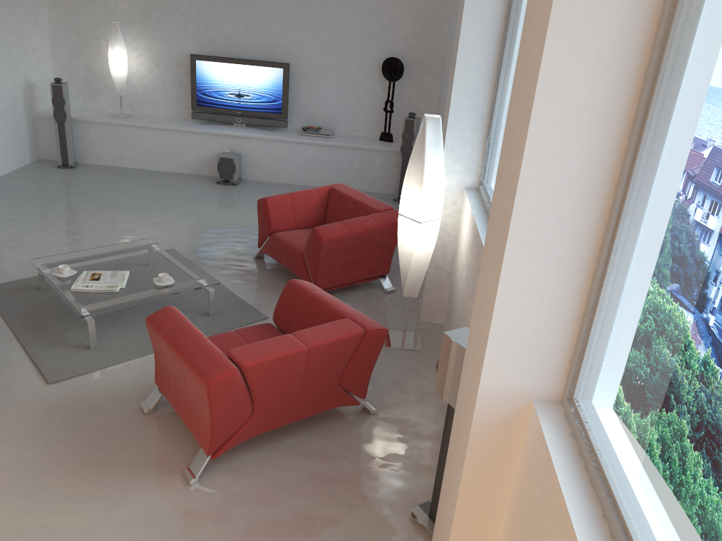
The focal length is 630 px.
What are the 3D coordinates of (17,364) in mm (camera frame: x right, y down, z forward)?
(-2332, 640, 4251)

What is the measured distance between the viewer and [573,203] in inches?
77.8

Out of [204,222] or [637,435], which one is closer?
[637,435]

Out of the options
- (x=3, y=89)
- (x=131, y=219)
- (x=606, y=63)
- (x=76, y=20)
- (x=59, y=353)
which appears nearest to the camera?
(x=606, y=63)

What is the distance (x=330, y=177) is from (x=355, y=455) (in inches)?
218

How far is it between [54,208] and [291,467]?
4.99m

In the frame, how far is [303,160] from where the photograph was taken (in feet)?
28.2

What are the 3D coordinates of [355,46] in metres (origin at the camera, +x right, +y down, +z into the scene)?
(-0.07, -3.07, 8.54)

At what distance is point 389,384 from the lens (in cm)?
441

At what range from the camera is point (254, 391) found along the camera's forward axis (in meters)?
3.30

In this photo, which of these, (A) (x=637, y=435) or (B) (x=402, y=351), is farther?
(B) (x=402, y=351)

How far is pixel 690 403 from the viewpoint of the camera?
142 cm

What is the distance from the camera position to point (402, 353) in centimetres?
482

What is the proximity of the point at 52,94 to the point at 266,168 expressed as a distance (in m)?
2.88

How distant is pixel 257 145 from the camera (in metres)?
8.57

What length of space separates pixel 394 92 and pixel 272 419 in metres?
6.27

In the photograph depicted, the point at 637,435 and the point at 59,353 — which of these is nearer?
the point at 637,435

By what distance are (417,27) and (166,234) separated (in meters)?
4.41

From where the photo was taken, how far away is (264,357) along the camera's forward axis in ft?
10.6

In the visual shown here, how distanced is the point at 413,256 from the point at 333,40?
5051 mm

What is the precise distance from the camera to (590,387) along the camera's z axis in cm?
206

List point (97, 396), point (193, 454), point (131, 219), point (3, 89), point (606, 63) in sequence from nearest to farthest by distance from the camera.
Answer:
point (606, 63)
point (193, 454)
point (97, 396)
point (131, 219)
point (3, 89)

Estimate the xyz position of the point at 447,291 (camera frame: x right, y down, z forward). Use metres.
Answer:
(0.72, 0.18, 5.20)
